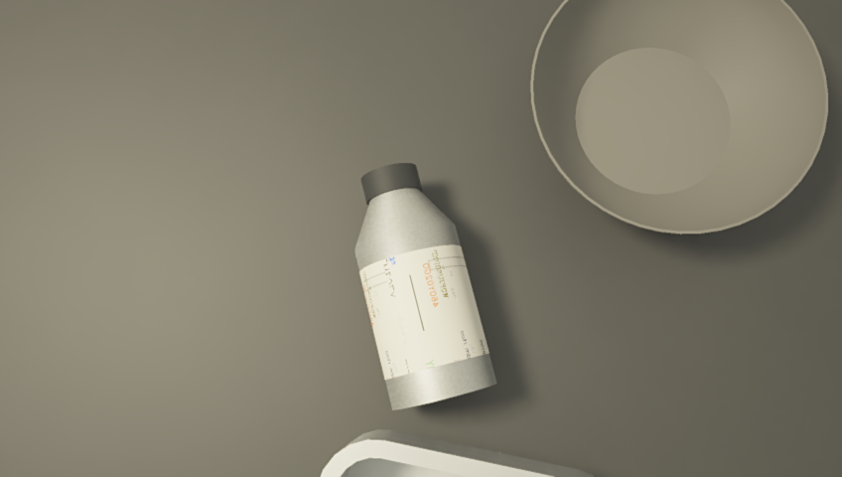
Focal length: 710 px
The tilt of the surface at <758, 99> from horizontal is 48 deg.
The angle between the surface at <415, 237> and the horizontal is 11 deg.
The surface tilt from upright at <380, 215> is 51 deg.
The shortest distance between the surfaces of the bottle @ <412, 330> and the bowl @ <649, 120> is 58 mm.
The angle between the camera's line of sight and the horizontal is 80 deg.
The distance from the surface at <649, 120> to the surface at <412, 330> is 180 mm.
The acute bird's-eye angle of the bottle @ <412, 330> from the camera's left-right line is 76 deg.
